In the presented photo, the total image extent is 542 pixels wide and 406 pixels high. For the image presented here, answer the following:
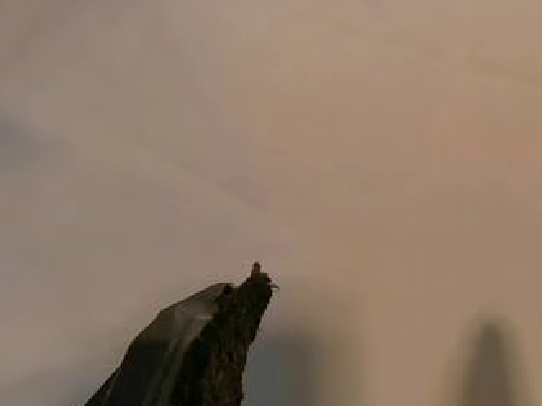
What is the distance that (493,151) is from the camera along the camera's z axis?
0.598ft

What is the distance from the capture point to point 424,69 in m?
0.19

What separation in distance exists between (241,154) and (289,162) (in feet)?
0.05

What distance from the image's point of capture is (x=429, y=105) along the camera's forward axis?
0.19m

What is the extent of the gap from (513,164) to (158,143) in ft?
0.34

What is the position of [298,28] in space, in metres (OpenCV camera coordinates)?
(0.009, -0.052, 0.201)

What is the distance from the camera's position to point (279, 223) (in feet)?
0.61

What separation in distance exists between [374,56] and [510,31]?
42mm

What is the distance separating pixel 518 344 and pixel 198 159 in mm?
103

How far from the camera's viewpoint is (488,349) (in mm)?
173

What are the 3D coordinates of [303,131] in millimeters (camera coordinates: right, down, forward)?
(10, -20, 190)

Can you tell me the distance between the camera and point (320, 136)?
18.9cm

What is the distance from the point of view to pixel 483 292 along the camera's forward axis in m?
0.17

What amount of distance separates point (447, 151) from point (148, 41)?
99 mm

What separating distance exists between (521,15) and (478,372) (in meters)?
0.11

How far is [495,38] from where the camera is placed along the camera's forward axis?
193 millimetres

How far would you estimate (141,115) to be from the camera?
0.20m

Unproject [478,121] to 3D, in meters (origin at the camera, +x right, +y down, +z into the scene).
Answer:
(0.060, -0.023, 0.185)
